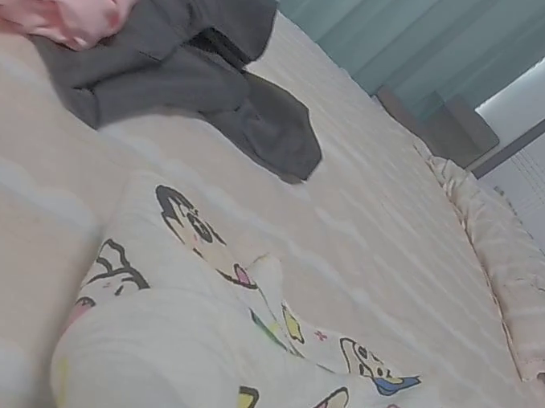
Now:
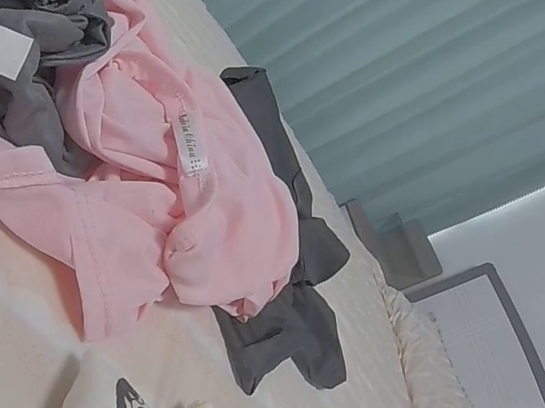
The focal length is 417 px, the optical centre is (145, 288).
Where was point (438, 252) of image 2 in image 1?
[491, 123]
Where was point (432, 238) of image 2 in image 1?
[480, 110]
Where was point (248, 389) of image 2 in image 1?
[92, 121]
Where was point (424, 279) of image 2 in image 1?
[482, 154]
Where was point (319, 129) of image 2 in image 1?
[318, 18]
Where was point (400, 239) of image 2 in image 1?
[447, 120]
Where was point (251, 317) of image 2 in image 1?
[84, 36]
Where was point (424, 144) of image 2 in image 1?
[438, 3]
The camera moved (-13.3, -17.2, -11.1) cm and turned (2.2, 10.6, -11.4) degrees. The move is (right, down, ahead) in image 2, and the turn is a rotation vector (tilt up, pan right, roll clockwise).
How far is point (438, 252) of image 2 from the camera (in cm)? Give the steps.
Match in image 1: (491, 123)
Lens distortion: too large to triangulate
Depth by eye: about 163.7 cm
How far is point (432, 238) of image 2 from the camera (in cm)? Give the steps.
Match in image 1: (480, 110)
Lens distortion: too large to triangulate
Depth by eye: about 169.3 cm
